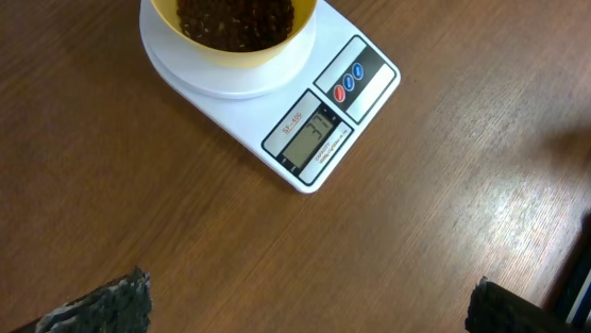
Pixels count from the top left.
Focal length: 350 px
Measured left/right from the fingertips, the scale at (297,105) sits 15 millimeters left.
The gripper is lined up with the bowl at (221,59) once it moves 66 millimeters left and 38 millimeters up.
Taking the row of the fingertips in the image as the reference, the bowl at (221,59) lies above it.
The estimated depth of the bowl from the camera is 244 millimeters.
